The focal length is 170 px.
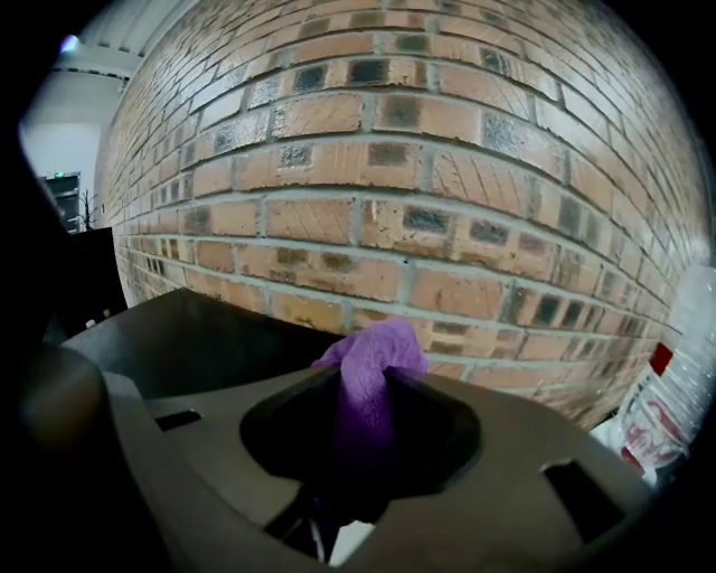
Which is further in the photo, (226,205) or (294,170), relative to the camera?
(226,205)

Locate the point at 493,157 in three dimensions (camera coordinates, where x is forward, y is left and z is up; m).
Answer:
(0.121, -0.137, 0.127)

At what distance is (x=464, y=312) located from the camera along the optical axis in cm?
17.9

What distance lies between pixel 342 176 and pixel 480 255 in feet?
0.551

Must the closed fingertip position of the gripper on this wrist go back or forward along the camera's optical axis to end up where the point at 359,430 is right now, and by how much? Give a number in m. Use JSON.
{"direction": "back", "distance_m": 0.020}

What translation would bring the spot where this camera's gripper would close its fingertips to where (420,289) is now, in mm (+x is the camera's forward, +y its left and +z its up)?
(75, -74, 44)

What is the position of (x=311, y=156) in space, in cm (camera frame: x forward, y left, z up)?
(15.7, 5.3, 13.9)

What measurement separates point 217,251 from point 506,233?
0.396 meters

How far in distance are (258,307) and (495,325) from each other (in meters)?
0.333

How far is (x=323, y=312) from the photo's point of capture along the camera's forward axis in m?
0.215

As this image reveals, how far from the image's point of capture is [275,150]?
16.1cm

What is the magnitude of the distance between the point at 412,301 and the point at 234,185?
0.929 ft

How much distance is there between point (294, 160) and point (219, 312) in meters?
0.237

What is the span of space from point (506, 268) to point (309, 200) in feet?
0.765

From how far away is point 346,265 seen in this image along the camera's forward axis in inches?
7.45

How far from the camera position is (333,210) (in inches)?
6.80

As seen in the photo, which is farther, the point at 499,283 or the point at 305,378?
the point at 499,283

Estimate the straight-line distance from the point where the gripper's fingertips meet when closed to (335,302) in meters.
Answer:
0.107

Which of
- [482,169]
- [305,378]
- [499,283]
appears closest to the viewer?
[305,378]

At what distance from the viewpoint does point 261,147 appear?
162 mm

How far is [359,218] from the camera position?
0.170 meters

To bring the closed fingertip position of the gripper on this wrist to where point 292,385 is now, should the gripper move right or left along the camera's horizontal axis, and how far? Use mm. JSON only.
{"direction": "left", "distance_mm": 24}

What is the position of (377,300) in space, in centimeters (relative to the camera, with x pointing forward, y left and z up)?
(19.6, -2.1, -2.2)

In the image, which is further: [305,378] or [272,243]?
[272,243]

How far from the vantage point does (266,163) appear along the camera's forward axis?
0.551 ft

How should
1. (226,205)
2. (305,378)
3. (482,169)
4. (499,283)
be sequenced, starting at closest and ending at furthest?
(305,378), (482,169), (499,283), (226,205)

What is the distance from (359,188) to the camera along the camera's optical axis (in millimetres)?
160
